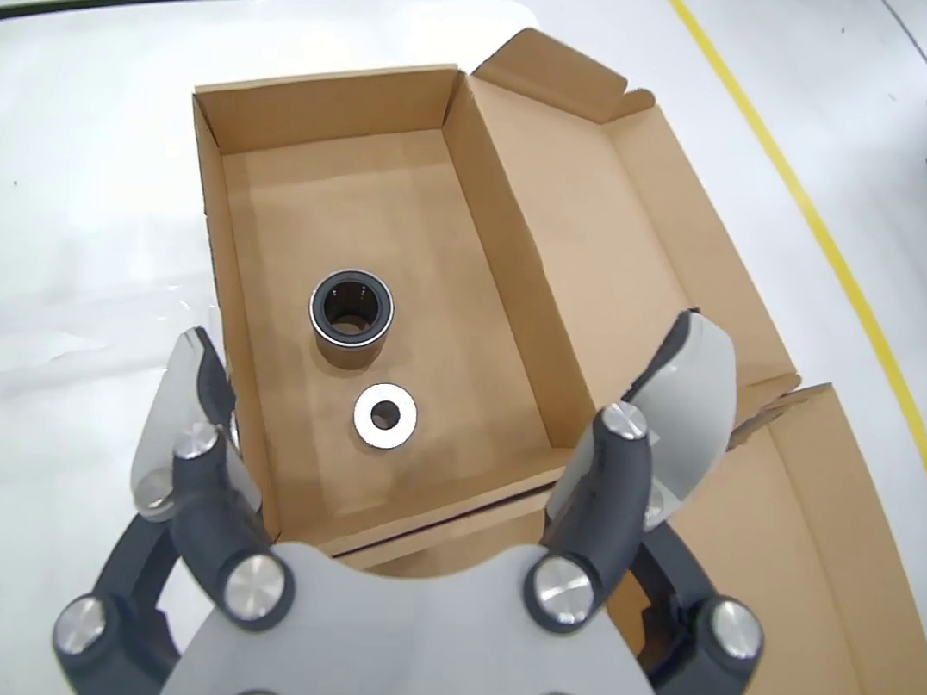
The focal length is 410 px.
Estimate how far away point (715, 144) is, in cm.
128.2
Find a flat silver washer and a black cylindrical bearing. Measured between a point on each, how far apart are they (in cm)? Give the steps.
Flat silver washer: pixel (383, 415), depth ≈ 29.2 cm
Black cylindrical bearing: pixel (351, 316), depth ≈ 29.9 cm
Gap in the image plane ≈ 7.4 cm
Depth gap = 29.9 − 29.2 = 0.7 cm
Straight-line distance = √(gap in the image plane² + depth gap²) = √(7.4² + 0.7²) = 7.4 cm
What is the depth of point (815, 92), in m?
1.496
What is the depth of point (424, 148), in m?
0.379
